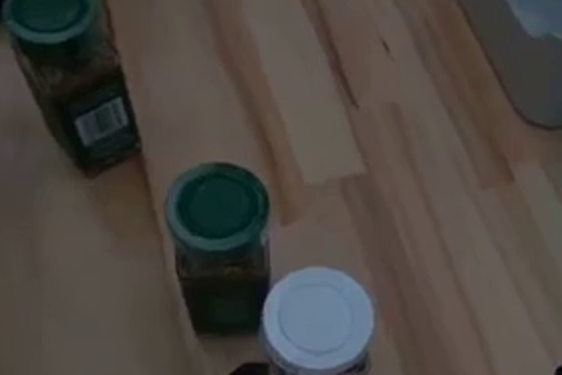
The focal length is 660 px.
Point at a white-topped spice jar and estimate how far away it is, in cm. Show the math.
Location: (319, 311)
Opposite edges: (269, 354), (371, 339)
Apparent span = √((371 - 269)² + (354 - 339)²) = 103 px
Real span ≈ 4.1 cm
Depth = focal length × real span / apparent span = 660 × 4.1 / 103 = 26.3 cm
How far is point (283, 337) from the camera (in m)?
0.260
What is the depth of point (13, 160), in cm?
40.0
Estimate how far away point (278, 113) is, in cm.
44.1
